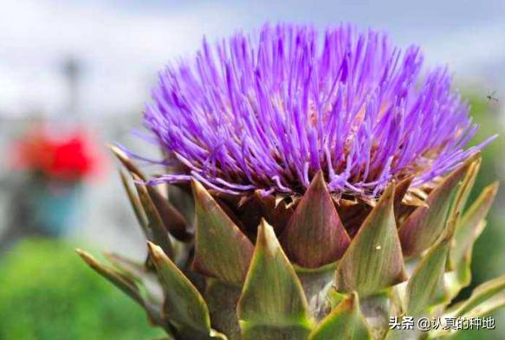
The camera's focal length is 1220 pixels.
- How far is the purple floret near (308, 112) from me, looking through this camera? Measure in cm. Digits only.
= 29.7
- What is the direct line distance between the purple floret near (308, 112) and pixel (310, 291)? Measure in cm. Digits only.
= 4.4
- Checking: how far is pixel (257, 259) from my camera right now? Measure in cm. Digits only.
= 28.5
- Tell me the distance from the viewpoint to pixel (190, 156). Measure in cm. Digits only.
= 30.4
